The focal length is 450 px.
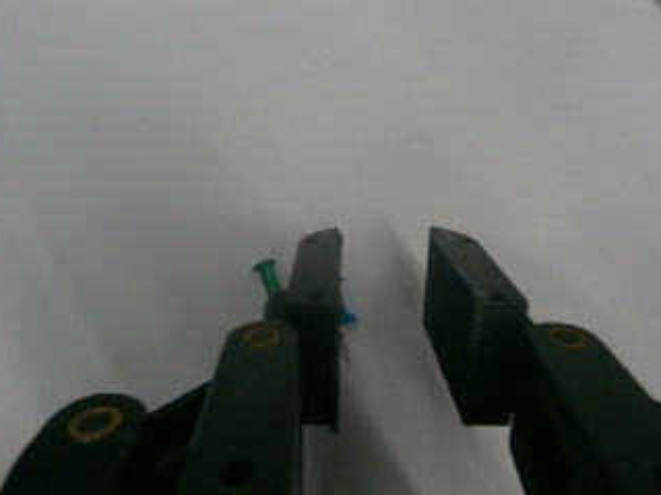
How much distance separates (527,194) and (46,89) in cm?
14.8

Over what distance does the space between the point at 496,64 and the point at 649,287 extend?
75 mm

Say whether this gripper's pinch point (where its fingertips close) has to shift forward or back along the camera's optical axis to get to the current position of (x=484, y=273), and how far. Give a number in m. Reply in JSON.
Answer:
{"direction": "back", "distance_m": 0.033}

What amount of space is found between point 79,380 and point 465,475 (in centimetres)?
10.8

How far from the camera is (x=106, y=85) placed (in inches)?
5.47

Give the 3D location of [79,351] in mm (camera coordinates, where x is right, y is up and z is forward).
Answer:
(-71, -29, 128)

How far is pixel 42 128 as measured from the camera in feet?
0.45

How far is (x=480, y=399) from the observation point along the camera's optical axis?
7.5cm

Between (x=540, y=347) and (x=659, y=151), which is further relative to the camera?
(x=659, y=151)

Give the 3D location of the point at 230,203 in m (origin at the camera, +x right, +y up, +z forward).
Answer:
(-0.029, 0.013, 0.130)

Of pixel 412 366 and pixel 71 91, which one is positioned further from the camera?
pixel 71 91

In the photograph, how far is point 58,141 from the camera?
13.7 cm

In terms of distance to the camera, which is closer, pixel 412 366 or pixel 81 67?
pixel 412 366

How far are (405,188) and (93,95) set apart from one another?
99 millimetres

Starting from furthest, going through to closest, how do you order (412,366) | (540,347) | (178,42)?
(178,42) → (412,366) → (540,347)

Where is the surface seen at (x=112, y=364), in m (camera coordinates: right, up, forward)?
(-0.061, -0.033, 0.126)

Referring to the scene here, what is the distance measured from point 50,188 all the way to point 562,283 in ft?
0.49

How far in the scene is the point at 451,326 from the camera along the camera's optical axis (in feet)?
0.27

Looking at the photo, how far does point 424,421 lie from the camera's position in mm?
116

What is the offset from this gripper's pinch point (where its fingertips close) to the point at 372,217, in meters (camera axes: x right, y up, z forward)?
(0.000, 0.015, 0.014)

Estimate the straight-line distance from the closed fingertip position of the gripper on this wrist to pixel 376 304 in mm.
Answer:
13

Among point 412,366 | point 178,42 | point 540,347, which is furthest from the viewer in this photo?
point 178,42

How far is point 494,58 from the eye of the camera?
129mm

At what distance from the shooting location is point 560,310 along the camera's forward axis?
117mm

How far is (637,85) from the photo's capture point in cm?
12.4

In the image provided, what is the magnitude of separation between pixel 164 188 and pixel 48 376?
0.203 feet

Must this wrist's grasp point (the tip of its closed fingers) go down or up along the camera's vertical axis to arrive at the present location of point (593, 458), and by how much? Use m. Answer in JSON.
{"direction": "down", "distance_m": 0.017}
